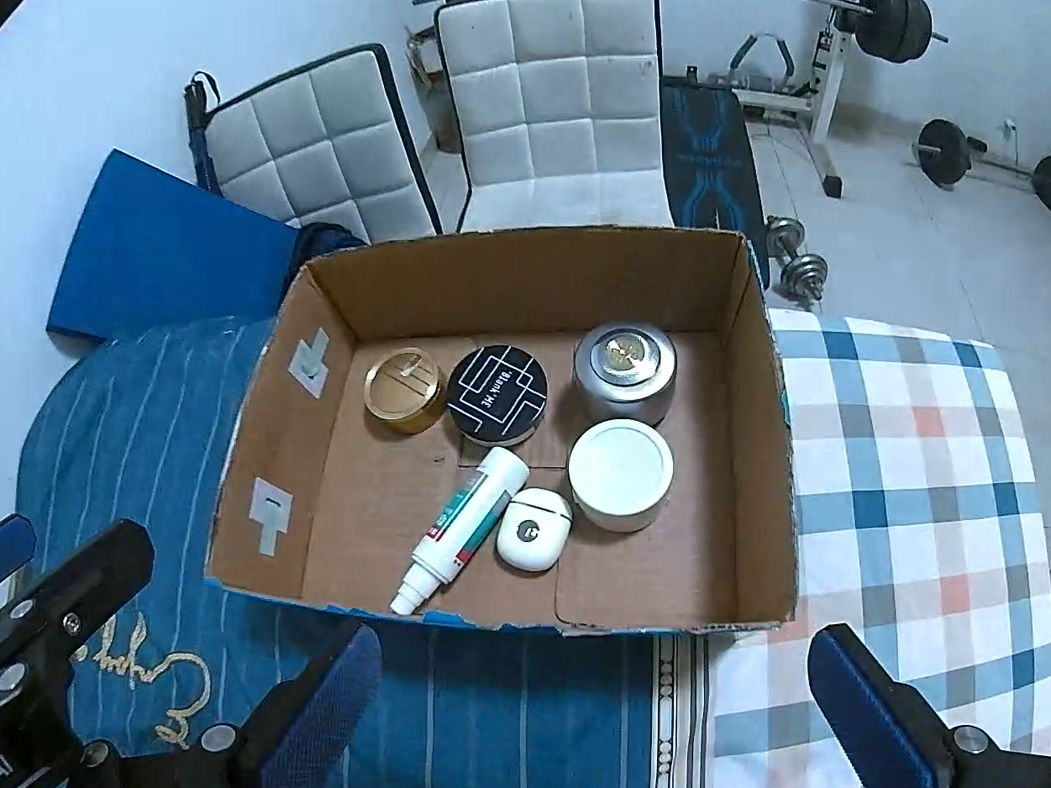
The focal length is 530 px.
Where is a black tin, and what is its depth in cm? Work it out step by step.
Pixel: (498, 394)
Opposite edges: (447, 396), (548, 396)
Span in the image = 548 - 447 = 101 px
True span ~ 7.9 cm
Distance = focal length * true span / span in the image = 530 * 7.9 / 101 = 41.5 cm
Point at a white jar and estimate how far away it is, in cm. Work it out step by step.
Pixel: (620, 474)
Opposite edges: (620, 419), (620, 533)
Span in the image = 533 - 419 = 114 px
True span ~ 8.0 cm
Distance = focal length * true span / span in the image = 530 * 8.0 / 114 = 37.2 cm
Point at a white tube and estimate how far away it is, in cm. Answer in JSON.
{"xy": [463, 527], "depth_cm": 35.8}
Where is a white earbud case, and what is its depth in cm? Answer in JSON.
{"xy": [534, 528], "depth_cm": 36.5}
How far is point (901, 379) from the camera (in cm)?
41.0
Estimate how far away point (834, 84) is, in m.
1.24
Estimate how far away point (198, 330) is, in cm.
46.9
